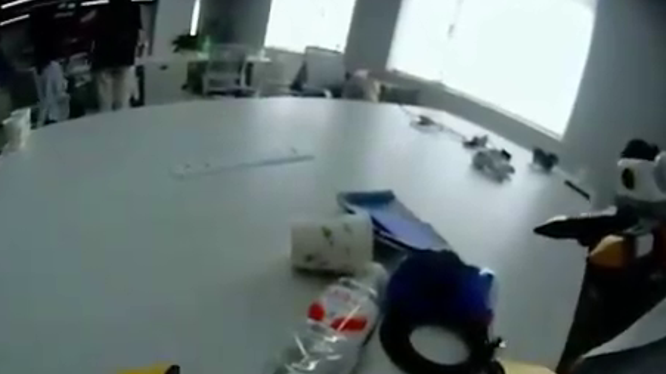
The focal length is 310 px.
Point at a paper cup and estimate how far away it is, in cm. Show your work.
Position in the image: (333, 244)
Edges: (291, 244), (372, 244)
Apparent size = 372 - 291 = 81 px
Physical size ≈ 8.3 cm
Distance from the camera = focal length × physical size / apparent size = 310 × 8.3 / 81 = 31.8 cm
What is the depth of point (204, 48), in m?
2.738
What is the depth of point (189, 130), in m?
0.685
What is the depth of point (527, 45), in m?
1.671
